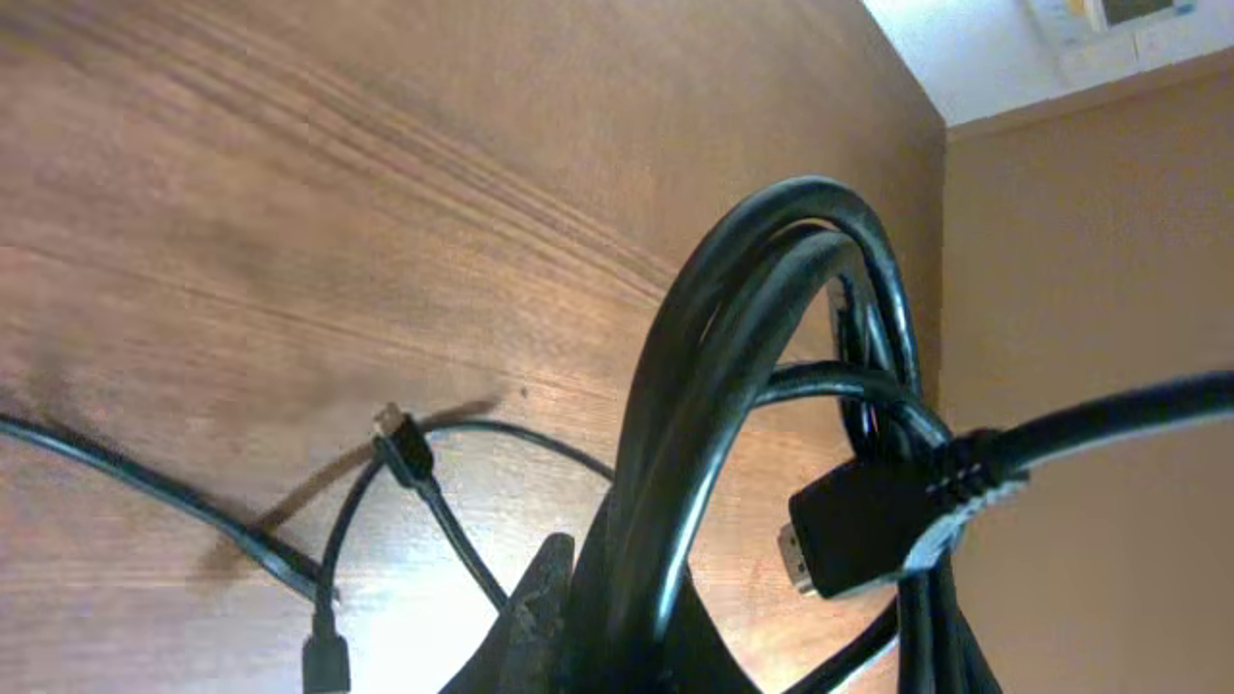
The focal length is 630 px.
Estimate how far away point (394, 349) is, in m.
0.29
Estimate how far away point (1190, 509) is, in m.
0.65
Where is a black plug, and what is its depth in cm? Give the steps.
Pixel: (880, 513)
Edge pixels: (888, 461), (920, 568)
Size in the image = √((920 - 888)² + (568 - 461)²) = 112 px
Physical size ≈ 2.1 cm
Depth = focal length · physical size / size in the image = 630 · 2.1 / 112 = 11.8 cm
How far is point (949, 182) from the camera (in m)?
0.89
